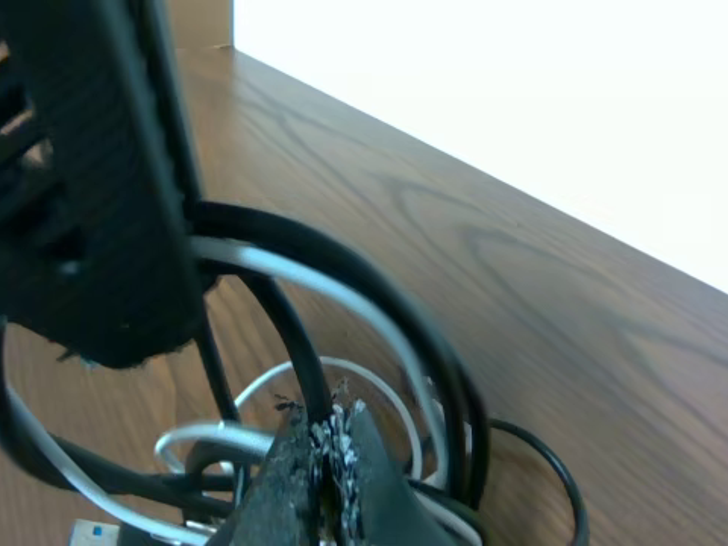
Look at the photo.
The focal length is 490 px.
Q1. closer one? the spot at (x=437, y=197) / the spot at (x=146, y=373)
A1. the spot at (x=146, y=373)

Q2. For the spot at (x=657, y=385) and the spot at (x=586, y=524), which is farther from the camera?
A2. the spot at (x=657, y=385)

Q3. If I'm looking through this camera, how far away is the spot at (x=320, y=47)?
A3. 61.0 centimeters

